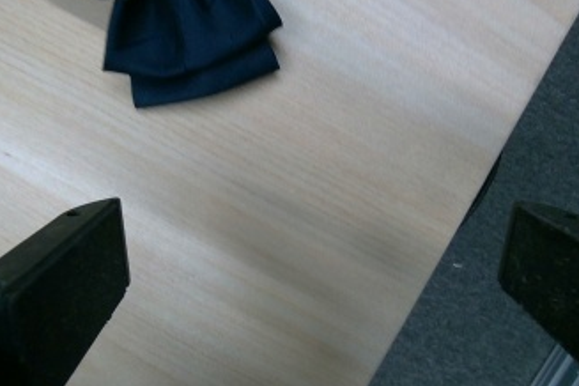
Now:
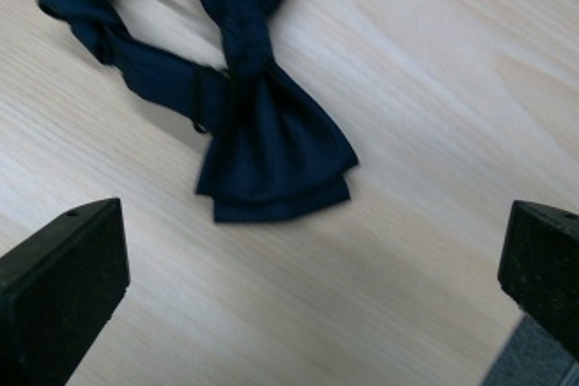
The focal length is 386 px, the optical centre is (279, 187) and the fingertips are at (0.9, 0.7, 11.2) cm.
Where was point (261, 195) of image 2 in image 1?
[176, 69]
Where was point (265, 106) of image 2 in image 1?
out of view
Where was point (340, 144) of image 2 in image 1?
[256, 0]
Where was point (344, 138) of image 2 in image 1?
out of view
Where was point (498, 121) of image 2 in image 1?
out of view
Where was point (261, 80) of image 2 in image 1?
out of view
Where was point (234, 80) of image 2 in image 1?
out of view
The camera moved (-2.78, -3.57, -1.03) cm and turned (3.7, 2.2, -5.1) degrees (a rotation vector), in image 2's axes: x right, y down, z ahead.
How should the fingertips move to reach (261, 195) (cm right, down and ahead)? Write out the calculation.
Same point in image 1: (176, 69)
Lens distortion: small
Without the rotation = (176, 69) rotated by (-3.7, -2.2, 5.1) degrees = (172, 85)
Shift in y = 85 − 195 = -110 px
Pixels from centre = 85 − 187 = -102 px
Depth = (focal length × move down − pixels from centre × move ahead) ÷ shift = (386 × (-3.57) − (-102) × (-1.03)) ÷ (-110) = (-1378.02 − 105.06) ÷ (-110) = -1483.08 ÷ (-110) = 13.5 cm
Right of the camera = (x − centre x) × depth ÷ focal length = (261 − 279) × 13.5 ÷ 386 = -0.6 cm
Down from the camera = (y − centre y) × depth ÷ focal length = (195 − 187) × 13.5 ÷ 386 = 0.3 cm
Offset = (right, down, depth) − fingertips = (-0.6, 0.3, 13.5) − (0.9, 0.7, 11.2) = (-1.5, -0.4, 2.3) cm
Would closing now pinch that exact spot? no
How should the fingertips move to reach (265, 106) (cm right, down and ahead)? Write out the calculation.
Same point in image 1: out of view, so can't triangulate
Estimated depth ≈ 13.5 cm
Right of the camera = (x − centre x) × depth ÷ focal length = (265 − 279) × 13.5 ÷ 386 = -0.5 cm
Down from the camera = (y − centre y) × depth ÷ focal length = (106 − 187) × 13.5 ÷ 386 = -2.8 cm
Offset = (right, down, depth) − fingertips = (-0.5, -2.8, 13.5) − (0.9, 0.7, 11.2) = (-1.4, -3.5, 2.3) cm
Would closing now pinch that exact spot? no
